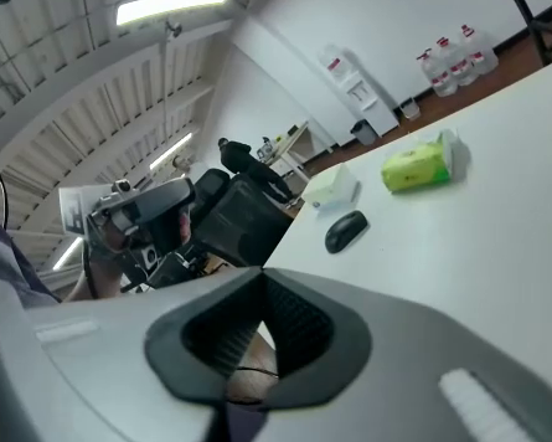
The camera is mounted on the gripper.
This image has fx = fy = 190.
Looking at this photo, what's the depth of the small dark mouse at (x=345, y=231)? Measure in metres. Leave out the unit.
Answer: 0.41
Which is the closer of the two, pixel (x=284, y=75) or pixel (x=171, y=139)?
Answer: pixel (x=284, y=75)
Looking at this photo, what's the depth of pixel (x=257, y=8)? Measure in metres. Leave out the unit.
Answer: 1.56
